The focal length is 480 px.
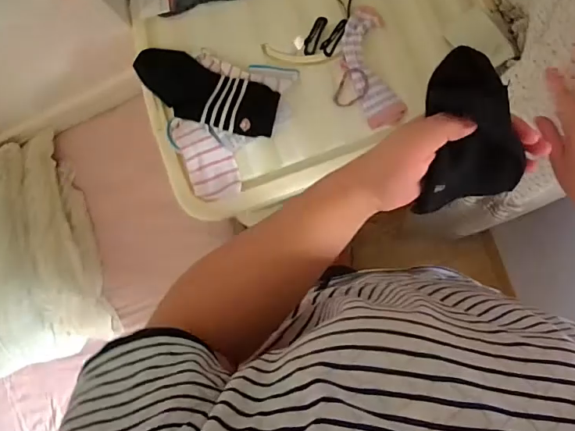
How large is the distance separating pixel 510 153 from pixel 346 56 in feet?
1.31

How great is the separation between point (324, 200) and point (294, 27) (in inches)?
17.10

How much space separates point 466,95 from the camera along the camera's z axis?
307 mm

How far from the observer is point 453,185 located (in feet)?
1.16

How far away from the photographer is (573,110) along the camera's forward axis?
36.5 centimetres

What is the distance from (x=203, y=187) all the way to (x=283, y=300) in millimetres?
360

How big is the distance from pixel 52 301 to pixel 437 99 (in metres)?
0.89

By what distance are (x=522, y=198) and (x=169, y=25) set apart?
1.969 ft

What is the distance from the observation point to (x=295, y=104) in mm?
686

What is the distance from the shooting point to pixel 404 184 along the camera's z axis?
0.34 meters

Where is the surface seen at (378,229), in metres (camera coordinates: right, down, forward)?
(0.238, 0.038, 1.251)

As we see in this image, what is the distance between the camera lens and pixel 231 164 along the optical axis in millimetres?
691

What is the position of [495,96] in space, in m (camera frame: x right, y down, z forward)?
(0.142, -0.081, 0.301)

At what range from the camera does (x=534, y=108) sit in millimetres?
454

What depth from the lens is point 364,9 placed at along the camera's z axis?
65.9 cm

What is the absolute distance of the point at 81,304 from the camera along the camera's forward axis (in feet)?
3.21

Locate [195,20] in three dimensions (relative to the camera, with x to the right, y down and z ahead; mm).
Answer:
(-159, -306, 721)
